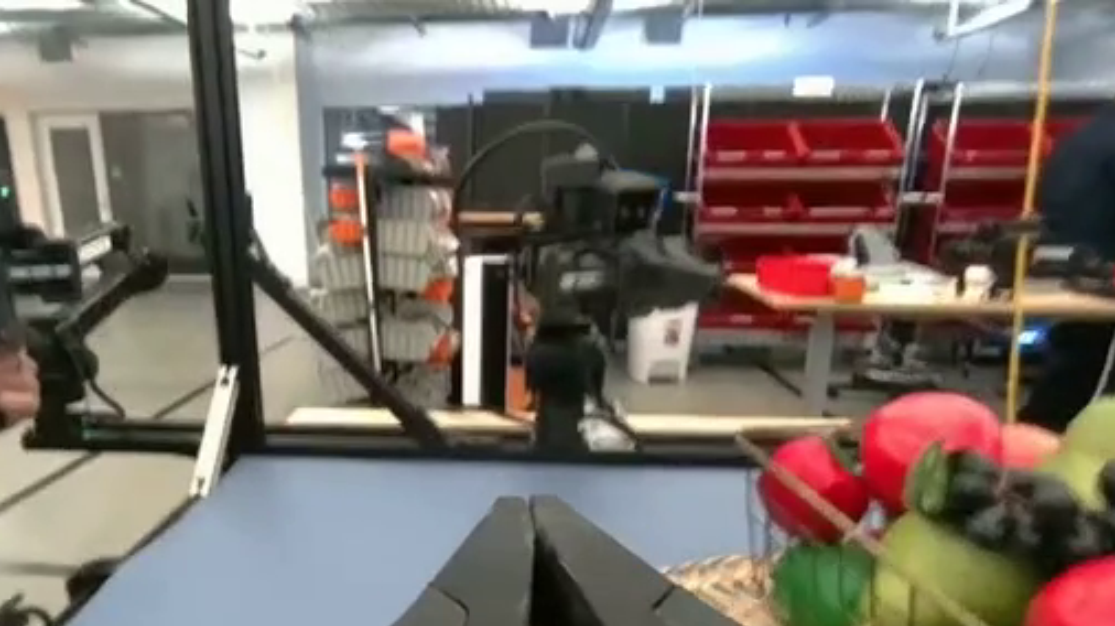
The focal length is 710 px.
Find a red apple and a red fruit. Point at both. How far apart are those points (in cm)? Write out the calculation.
Red apple: at (928, 417), depth ~ 41.0 cm
Red fruit: at (807, 455), depth ~ 44.3 cm
Difference in the image plane ~ 6.0 cm
Depth difference = 44.3 - 41.0 = 3.3 cm
Straight-line distance = sqrt(difference in the image plane**2 + depth difference**2) = sqrt(6.0**2 + 3.3**2) = 6.8 cm
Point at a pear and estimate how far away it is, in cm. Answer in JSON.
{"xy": [988, 580], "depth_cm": 33.9}
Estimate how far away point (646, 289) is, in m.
0.580
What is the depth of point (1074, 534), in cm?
31.4
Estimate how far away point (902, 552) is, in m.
0.377
